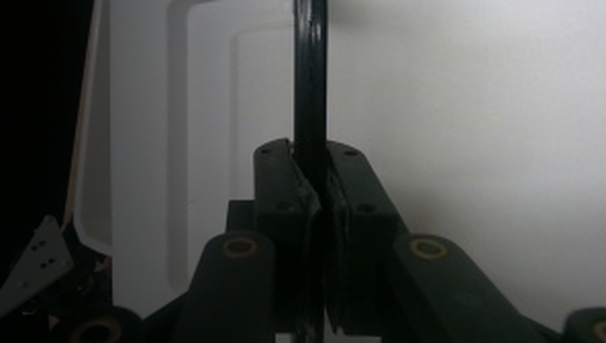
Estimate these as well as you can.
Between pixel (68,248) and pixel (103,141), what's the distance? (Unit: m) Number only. 0.108
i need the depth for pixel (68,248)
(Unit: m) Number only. 0.372
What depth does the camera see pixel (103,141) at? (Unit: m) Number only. 0.334
